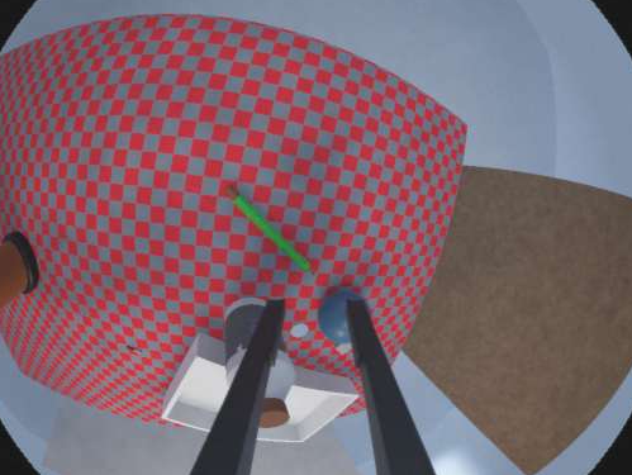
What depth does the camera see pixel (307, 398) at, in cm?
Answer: 34.1 cm
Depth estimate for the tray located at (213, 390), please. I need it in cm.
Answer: 27.1 cm
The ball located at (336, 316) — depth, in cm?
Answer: 23.5 cm
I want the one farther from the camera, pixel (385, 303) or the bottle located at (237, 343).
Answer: pixel (385, 303)
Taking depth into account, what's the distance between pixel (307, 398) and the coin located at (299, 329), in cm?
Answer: 17.8 cm
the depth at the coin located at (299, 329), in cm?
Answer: 28.6 cm
